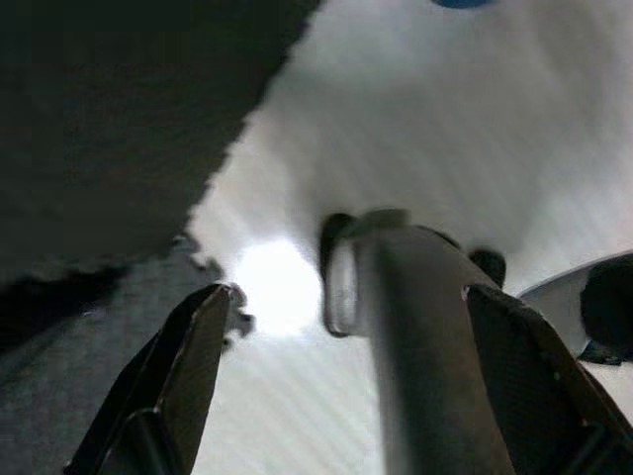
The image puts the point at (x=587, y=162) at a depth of 59.6cm.
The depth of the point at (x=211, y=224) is 58.2cm.
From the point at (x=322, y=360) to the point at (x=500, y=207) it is 35.1cm.
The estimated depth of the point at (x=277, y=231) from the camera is 58.9cm.
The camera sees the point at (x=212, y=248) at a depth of 58.7cm.
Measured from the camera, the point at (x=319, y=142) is 57.6cm away.
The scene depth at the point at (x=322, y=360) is 61.3cm.
